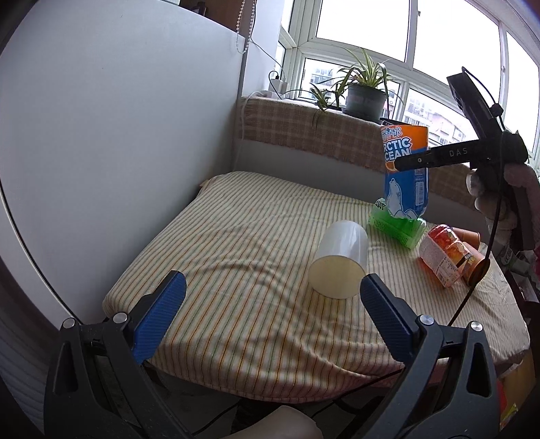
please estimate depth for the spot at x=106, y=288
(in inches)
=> 10.8
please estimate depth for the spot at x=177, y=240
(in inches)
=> 11.7
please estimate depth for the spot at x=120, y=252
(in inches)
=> 11.8
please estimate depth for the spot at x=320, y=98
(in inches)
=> 18.9
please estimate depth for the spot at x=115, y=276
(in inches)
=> 11.6
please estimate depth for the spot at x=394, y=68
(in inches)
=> 34.2
